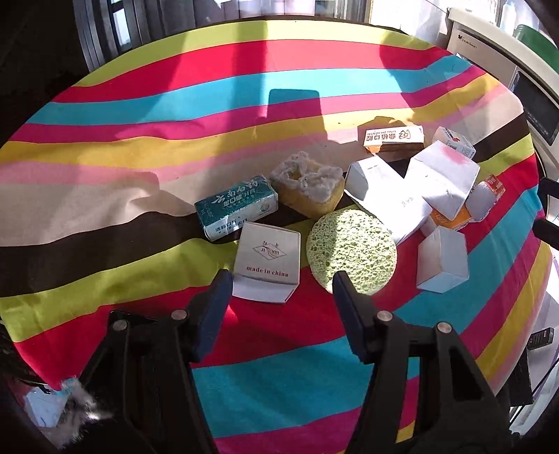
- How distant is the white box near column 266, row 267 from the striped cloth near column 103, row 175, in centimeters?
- Best guess: 19.7 centimeters.
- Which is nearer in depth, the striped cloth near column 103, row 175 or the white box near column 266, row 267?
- That's the white box.
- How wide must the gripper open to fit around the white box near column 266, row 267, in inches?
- Approximately 1.5 inches.
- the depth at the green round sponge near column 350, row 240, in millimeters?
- It's roughly 165 millimeters from the lens.
